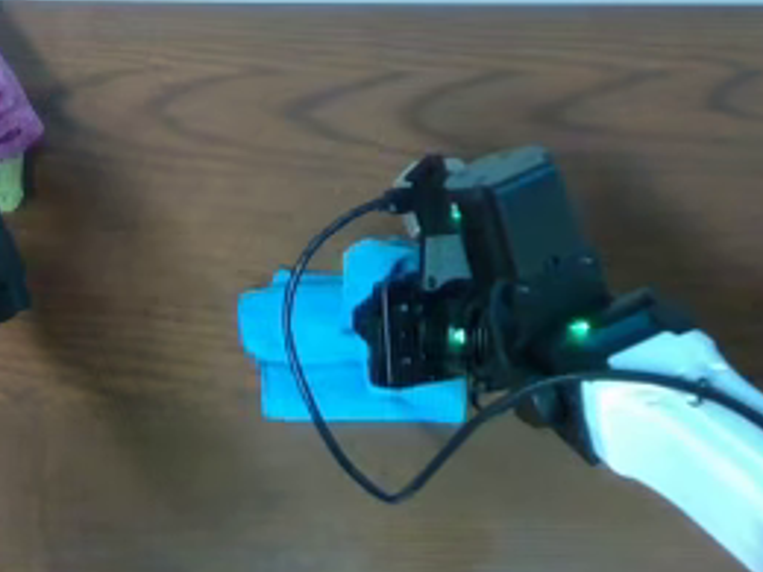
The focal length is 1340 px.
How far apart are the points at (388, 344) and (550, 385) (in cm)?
15.2
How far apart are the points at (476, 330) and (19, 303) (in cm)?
25.4
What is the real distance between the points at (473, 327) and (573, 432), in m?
0.120
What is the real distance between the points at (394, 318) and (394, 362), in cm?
2.6
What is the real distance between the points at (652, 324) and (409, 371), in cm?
18.7
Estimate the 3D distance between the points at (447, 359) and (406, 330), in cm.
3.1
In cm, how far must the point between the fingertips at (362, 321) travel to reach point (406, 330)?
10.5
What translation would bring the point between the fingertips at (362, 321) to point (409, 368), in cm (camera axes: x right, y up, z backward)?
2.9, -3.9, 9.4
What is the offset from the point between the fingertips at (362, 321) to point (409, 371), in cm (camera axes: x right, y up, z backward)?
2.9, -4.1, 9.4
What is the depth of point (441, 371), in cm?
79.5
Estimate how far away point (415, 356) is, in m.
0.791
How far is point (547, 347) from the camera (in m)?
0.649
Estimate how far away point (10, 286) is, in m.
0.739
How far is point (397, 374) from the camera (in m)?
0.785
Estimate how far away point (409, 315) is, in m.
0.784
